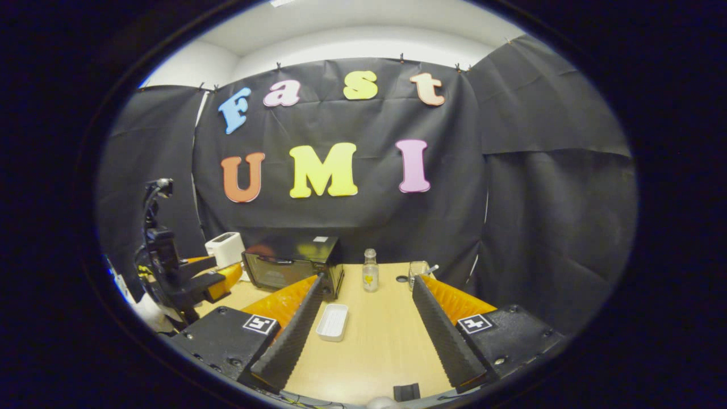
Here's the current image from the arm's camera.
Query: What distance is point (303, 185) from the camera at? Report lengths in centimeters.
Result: 89.2 centimeters.
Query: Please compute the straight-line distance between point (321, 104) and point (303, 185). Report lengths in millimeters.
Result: 519 millimeters.
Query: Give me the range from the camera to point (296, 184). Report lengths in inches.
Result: 35.1 inches.
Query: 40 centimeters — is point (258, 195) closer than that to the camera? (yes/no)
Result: No.
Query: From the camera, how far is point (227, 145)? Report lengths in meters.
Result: 0.819 meters.
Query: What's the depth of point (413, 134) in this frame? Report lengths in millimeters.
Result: 831 millimeters.
